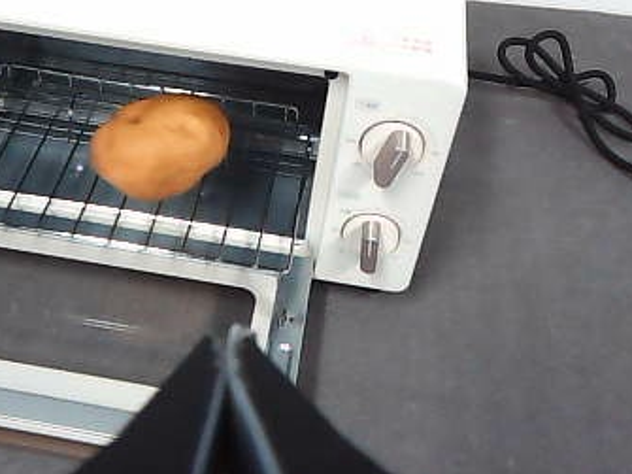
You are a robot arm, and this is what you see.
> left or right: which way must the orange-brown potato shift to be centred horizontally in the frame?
right
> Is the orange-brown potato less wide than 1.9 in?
no
